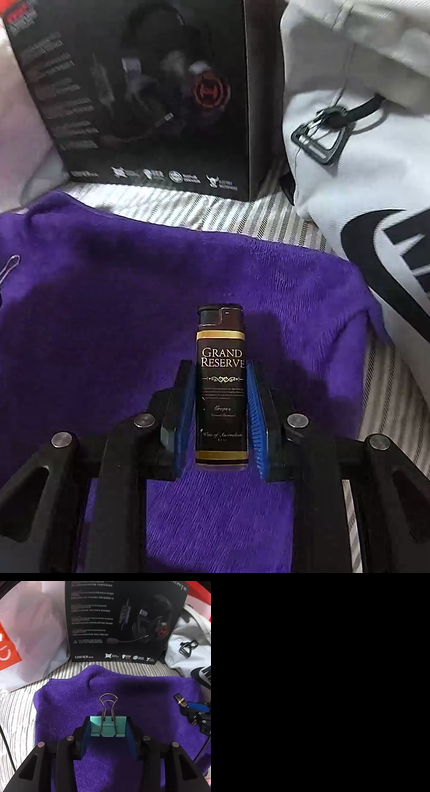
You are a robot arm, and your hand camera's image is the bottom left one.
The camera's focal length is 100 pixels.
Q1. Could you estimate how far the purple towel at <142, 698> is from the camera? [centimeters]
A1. It's roughly 16.8 centimeters from the lens.

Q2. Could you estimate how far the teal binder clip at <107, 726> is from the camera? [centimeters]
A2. It's roughly 10.7 centimeters from the lens.

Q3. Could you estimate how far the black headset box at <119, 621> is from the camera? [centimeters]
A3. It's roughly 14.5 centimeters from the lens.

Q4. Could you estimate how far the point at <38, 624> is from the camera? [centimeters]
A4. It's roughly 9.5 centimeters from the lens.

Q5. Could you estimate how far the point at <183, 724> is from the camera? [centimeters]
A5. It's roughly 14.2 centimeters from the lens.

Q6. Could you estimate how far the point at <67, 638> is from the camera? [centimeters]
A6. It's roughly 17.4 centimeters from the lens.

